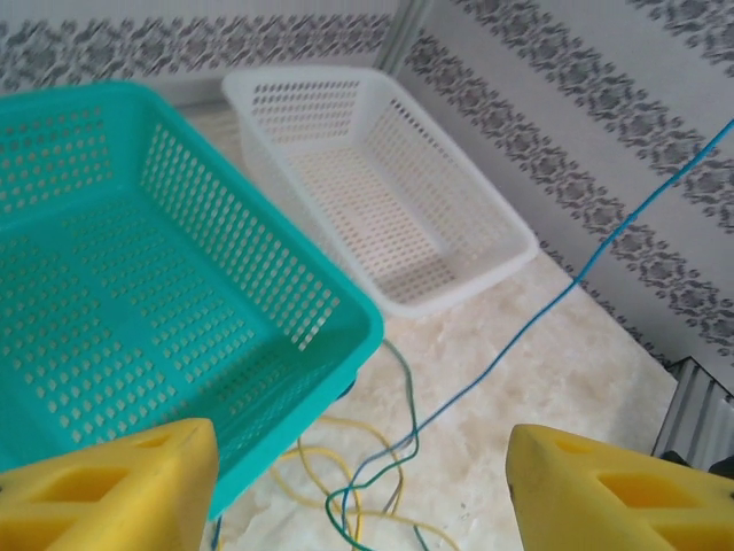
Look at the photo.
Quick one: is the teal basket at pixel column 164, row 299 leftward of the tool tip? (Y/N) Answer: Y
fingertips to the teal basket at pixel column 164, row 299, forward component along the tool axis only? Answer: about 30.3 centimeters
